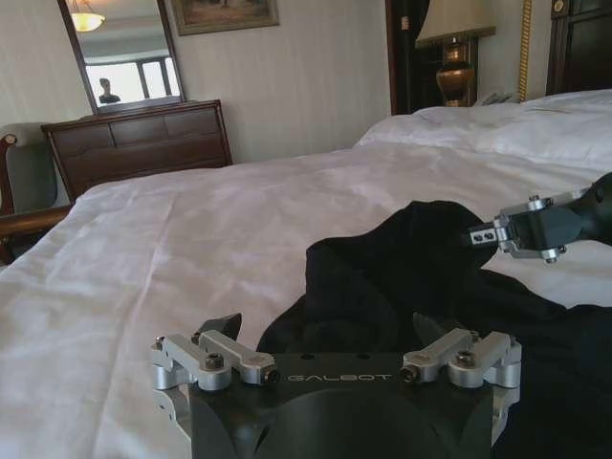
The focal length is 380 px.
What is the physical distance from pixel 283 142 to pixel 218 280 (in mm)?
2984

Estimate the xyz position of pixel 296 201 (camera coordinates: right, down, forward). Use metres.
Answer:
(-0.021, -0.068, 0.770)

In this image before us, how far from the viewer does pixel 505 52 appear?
6.847 ft

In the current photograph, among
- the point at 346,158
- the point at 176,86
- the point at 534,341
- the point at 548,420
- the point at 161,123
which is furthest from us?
the point at 176,86

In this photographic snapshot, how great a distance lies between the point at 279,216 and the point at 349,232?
0.177m

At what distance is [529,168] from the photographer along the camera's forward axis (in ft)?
2.457

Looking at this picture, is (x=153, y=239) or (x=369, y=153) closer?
(x=153, y=239)

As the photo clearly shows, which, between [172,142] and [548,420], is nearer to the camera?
[548,420]

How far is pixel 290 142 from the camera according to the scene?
3.332 metres

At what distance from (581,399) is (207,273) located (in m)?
0.397

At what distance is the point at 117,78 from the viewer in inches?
110.61

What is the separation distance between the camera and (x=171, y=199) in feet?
2.901

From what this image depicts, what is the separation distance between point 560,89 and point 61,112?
321.8 cm

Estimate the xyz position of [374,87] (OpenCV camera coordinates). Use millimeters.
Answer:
(604, -1326, 3384)

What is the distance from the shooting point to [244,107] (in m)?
3.146

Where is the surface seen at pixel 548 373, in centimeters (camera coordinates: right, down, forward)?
(14.5, 8.3, 22.4)

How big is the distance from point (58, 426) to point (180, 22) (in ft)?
10.472

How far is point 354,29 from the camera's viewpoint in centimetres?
319.2

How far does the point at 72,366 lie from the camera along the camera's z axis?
13.08 inches

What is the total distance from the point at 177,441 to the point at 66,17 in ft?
10.808

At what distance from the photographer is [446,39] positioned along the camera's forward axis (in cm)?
210.5

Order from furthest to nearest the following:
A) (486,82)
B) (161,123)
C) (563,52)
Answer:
(161,123), (486,82), (563,52)
